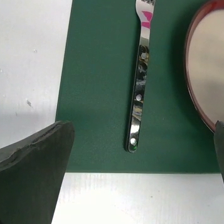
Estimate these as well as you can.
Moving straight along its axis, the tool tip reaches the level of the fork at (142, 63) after twelve centimetres.
